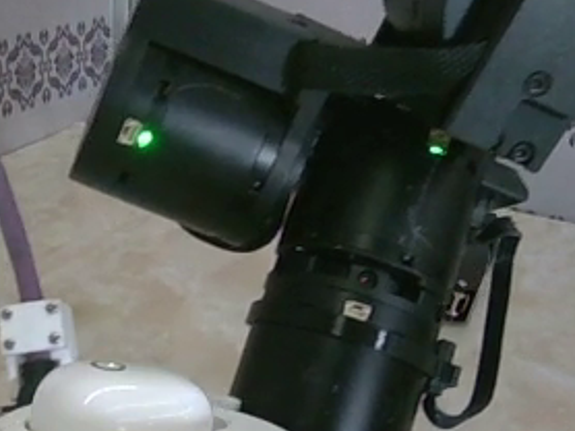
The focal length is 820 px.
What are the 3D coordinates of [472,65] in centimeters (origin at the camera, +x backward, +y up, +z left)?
(-21.9, 3.8, -4.6)

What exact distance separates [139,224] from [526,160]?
0.419m

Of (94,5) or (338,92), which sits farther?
(94,5)

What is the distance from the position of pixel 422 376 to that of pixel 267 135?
8.5 centimetres

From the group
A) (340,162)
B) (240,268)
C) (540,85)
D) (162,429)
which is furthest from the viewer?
(240,268)

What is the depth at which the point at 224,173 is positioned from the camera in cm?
23.3

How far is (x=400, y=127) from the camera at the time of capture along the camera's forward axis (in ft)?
0.817

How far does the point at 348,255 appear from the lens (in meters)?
0.242

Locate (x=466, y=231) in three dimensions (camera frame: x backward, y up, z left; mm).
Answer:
(-259, -5, -53)

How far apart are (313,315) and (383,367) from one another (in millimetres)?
25

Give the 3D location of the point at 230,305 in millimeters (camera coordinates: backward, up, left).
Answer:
(-508, -56, 36)

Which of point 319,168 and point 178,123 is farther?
point 319,168

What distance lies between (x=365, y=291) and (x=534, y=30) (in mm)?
81

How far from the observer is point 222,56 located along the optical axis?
0.749ft

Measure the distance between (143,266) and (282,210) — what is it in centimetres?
32.0

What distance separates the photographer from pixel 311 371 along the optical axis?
0.235 m

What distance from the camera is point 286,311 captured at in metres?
0.244

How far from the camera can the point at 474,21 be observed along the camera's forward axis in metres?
0.221

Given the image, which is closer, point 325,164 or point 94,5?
point 325,164

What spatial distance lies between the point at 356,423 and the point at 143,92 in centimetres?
11.0

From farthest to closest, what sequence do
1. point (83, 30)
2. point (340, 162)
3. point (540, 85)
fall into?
point (83, 30) → point (340, 162) → point (540, 85)

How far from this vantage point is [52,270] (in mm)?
526

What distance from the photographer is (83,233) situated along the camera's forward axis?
590 mm
